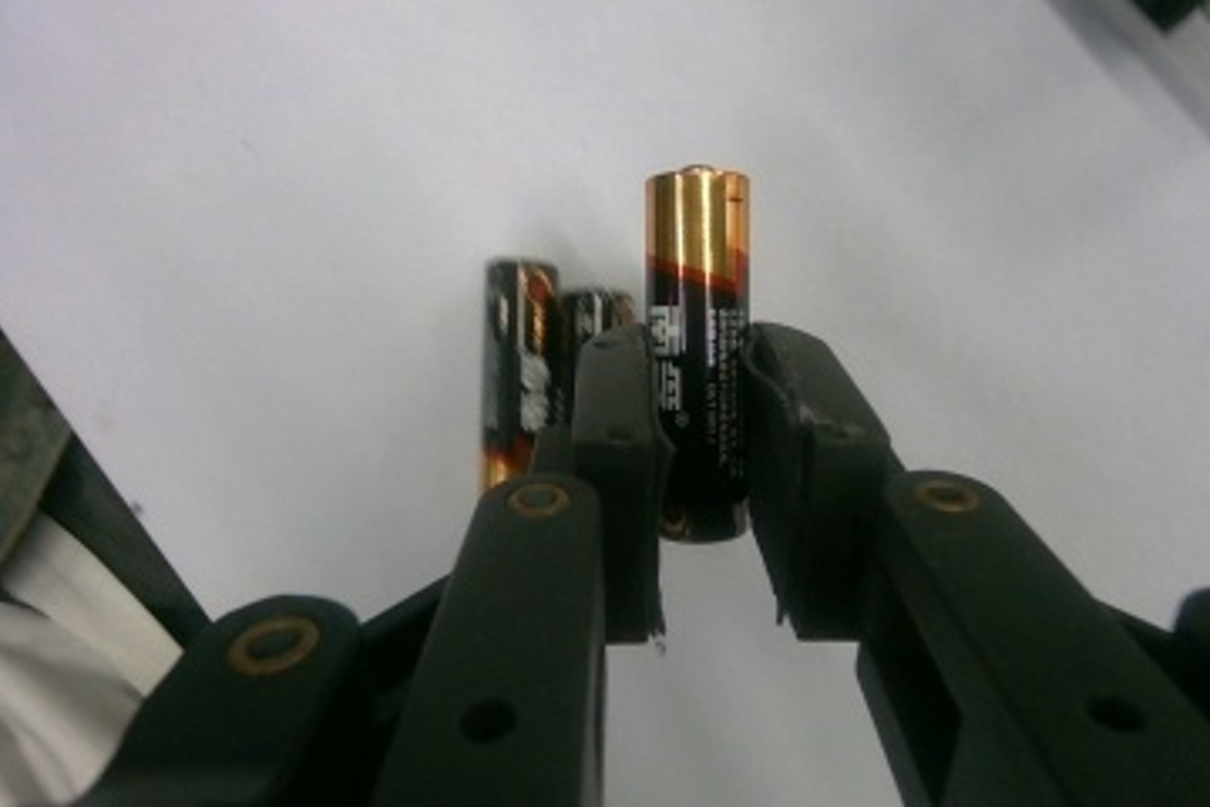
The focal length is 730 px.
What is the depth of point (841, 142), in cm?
14.4
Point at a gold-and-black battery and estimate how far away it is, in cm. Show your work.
Location: (700, 344)
Edges: (697, 166), (697, 539)
Span in pixels = 539 − 166 = 373 px
True span ≈ 4.8 cm
Distance from the camera = focal length × true span / span in pixels = 730 × 4.8 / 373 = 9.4 cm
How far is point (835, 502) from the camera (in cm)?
7.7
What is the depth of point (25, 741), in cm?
26.1
